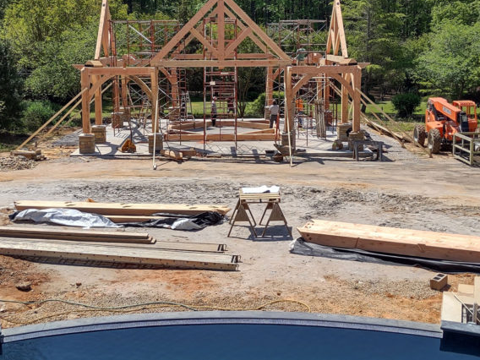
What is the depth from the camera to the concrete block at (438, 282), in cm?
1010.9
